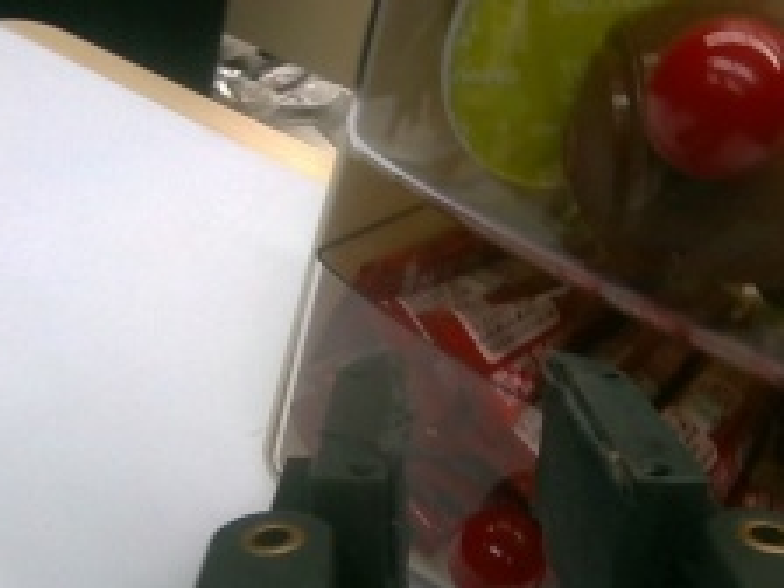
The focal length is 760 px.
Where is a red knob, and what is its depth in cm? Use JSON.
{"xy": [719, 92], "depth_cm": 8.6}
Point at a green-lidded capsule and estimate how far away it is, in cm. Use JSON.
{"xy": [575, 33], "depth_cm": 12.3}
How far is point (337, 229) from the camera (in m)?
0.15
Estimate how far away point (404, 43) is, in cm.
12.9
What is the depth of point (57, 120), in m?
0.36
